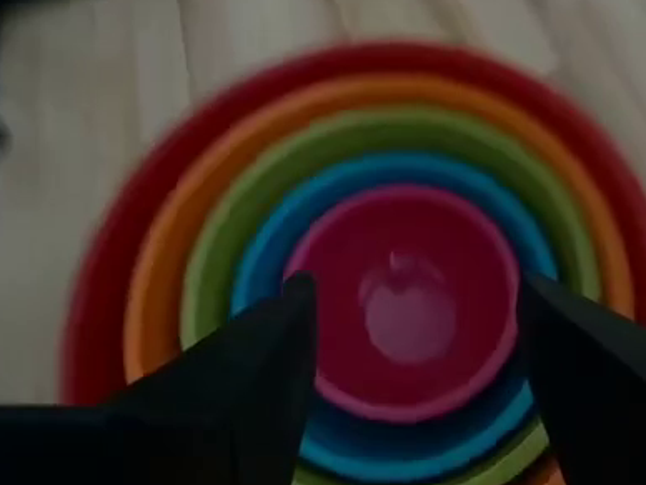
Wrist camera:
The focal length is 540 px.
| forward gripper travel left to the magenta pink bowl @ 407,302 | 146 mm |
